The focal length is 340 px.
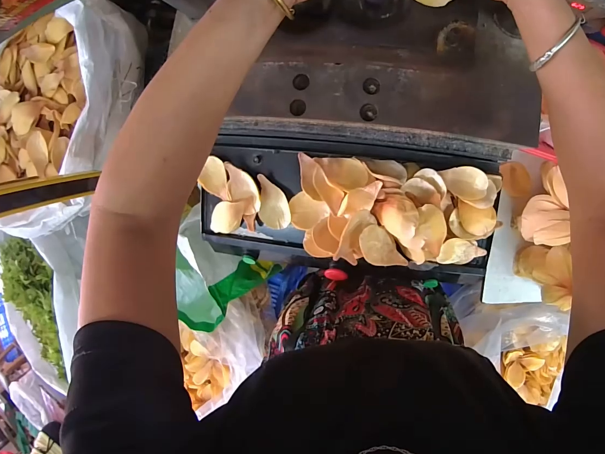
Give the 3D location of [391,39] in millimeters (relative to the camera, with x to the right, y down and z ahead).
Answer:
(77, -176, 271)

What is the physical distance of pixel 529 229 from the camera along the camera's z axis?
1.392 feet

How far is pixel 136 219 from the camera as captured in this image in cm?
21.7

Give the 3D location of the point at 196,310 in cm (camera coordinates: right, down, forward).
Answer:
(-25.4, 19.2, 74.2)

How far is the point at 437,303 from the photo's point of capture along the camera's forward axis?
0.536 meters

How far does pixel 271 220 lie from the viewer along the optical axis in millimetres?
572

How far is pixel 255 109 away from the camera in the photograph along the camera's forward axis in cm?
40.0

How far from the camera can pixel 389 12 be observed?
0.286 metres

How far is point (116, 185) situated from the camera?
8.35 inches

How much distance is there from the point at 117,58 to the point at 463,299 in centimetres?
93.5

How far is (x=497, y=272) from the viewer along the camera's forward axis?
524 millimetres

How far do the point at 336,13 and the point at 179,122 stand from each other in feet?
0.627

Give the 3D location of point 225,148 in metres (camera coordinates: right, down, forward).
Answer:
(-0.134, -0.131, 0.553)

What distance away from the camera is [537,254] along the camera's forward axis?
0.446 meters
